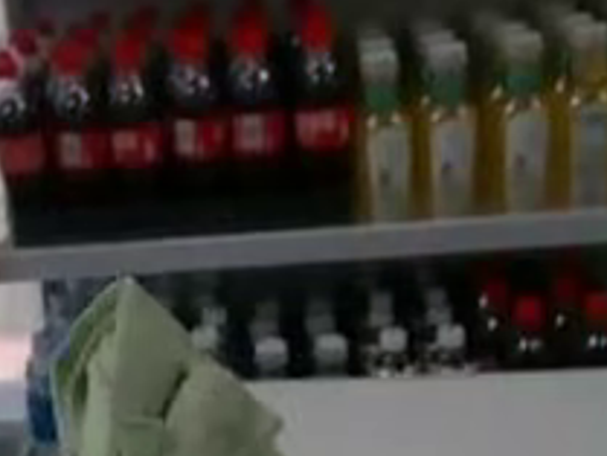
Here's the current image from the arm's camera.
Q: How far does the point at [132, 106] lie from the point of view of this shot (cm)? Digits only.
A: 111.1
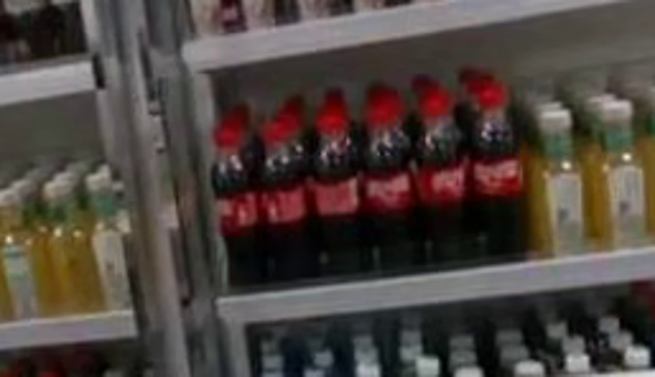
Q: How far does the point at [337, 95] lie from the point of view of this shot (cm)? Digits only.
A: 138.5
